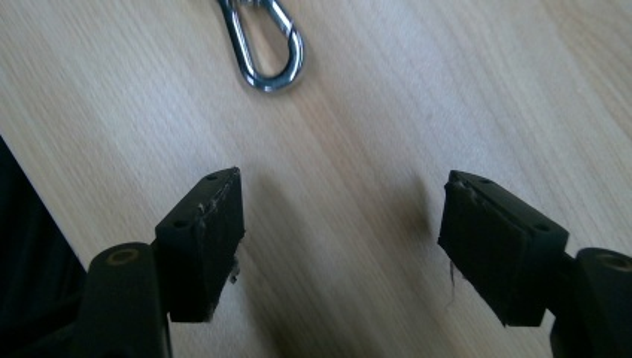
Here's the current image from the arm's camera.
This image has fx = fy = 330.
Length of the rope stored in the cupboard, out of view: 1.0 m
> Give me the range from the camera to the small metal clip seen at (263, 45).
4.5 inches
> Calculate the distance from pixel (549, 79) to pixel (528, 312).
3.5 inches
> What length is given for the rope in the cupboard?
The rope in the cupboard is given as 1.0 m long.
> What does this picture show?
A robot gripper's two black fingers are spread apart above a light wood-grain surface, with a shiny metal carabiner lying near the top edge.
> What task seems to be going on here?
Probably reaching to pick up a carabiner
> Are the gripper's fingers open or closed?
Open
> How far from the camera would you say pixel (486, 163) is?
4.5 inches
> How far from pixel (42, 187) is the small metal clip seen at (263, 45)?
3.6 inches
